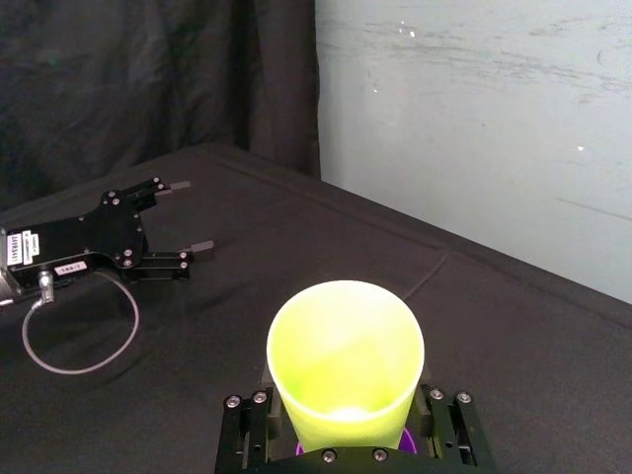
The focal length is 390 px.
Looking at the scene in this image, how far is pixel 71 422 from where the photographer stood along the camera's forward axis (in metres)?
0.32

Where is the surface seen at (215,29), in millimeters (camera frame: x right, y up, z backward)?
(-193, 398, -717)

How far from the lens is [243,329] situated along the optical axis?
392 millimetres

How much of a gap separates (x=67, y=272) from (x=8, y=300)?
0.152ft

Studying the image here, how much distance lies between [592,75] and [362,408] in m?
0.59

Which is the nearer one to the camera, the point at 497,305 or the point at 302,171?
the point at 497,305

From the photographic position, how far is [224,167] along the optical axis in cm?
71.6

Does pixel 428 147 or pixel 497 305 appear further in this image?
pixel 428 147

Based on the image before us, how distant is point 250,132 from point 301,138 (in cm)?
12.5

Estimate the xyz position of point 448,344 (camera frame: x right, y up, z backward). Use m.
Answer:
(0.120, -0.094, -0.361)

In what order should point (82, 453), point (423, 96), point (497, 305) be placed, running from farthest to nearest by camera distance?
point (423, 96) > point (497, 305) > point (82, 453)

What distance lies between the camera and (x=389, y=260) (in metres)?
0.47

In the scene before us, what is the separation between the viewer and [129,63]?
67.3cm

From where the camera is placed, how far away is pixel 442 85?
0.70 meters

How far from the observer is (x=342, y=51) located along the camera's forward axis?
0.83 m

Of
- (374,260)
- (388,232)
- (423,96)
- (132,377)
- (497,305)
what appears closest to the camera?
(132,377)

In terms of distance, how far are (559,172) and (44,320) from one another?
741 mm

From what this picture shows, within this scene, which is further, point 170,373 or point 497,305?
point 497,305

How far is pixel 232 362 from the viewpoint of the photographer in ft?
1.18

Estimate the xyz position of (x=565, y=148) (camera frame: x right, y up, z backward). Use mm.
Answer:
(381, 147, -599)

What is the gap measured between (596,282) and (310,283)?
0.53 metres

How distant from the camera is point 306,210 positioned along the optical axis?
571 millimetres

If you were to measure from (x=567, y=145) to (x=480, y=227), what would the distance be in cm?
22.6
